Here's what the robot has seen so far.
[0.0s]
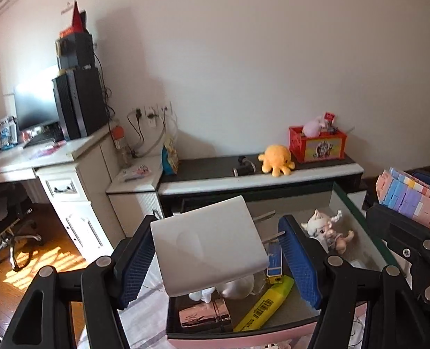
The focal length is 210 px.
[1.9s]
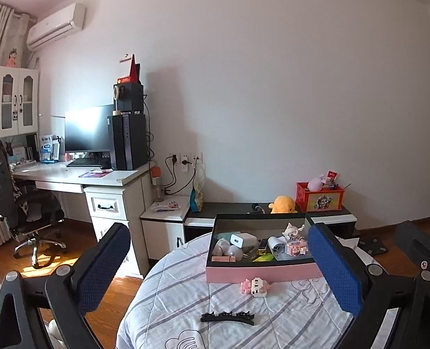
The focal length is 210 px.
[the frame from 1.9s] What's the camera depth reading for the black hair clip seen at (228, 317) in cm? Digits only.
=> 31.4
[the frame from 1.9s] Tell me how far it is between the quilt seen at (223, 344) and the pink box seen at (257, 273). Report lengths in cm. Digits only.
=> 17.5
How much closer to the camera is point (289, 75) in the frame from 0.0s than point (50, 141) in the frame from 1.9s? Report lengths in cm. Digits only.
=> 52.7
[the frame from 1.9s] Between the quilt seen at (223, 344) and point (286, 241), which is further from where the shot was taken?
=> point (286, 241)
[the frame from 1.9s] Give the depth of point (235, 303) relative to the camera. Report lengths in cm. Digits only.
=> 35.5
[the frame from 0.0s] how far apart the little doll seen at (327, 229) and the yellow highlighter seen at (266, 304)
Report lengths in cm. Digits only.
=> 14.0
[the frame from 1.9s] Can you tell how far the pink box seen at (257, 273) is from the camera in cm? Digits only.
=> 40.5
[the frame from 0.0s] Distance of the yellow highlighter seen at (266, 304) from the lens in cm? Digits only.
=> 21.6
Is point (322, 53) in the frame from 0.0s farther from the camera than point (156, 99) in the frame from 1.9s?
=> nope
